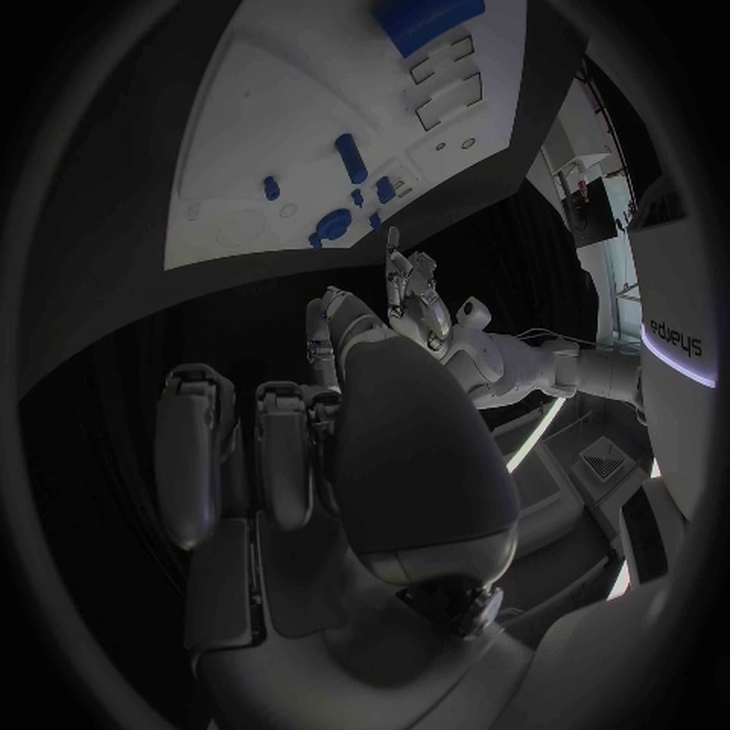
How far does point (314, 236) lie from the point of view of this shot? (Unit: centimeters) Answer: Its depth is about 31.9 cm.
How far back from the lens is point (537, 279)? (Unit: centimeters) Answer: About 96.6 cm.
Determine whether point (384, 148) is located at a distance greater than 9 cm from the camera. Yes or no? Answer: Yes
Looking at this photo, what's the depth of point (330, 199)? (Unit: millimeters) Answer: 250 mm, roughly.
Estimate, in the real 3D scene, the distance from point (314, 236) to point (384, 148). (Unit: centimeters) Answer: My estimate is 17.3 cm.
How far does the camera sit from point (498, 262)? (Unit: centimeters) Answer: It's about 99.5 cm away.
